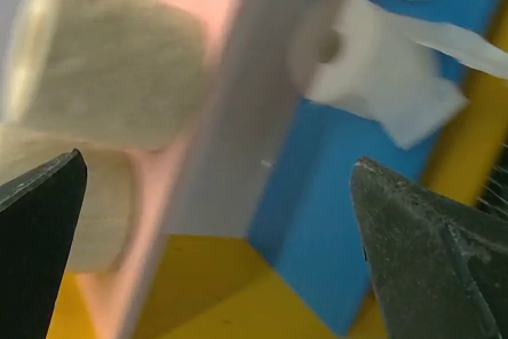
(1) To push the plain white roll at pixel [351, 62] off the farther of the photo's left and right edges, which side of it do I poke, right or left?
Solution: right
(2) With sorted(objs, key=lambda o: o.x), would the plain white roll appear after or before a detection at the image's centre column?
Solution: after
